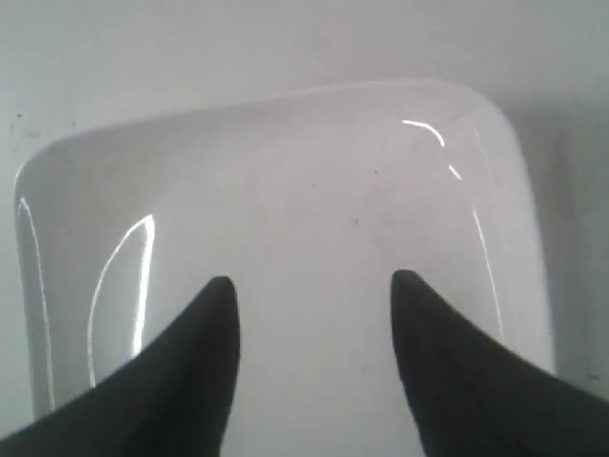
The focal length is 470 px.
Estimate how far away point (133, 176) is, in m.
0.25
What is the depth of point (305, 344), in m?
0.22
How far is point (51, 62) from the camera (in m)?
0.27
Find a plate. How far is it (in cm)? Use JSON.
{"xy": [285, 162], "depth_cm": 22.9}
